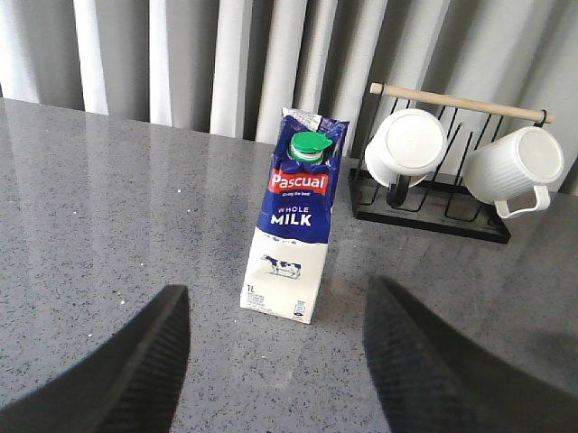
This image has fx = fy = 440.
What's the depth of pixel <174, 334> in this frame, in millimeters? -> 98 mm
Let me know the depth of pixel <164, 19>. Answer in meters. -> 0.688 m
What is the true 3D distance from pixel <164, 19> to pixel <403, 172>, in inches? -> 17.1 in
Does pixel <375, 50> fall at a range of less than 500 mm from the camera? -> nope
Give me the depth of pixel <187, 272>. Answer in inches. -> 19.5 in
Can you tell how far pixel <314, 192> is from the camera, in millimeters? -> 385 mm
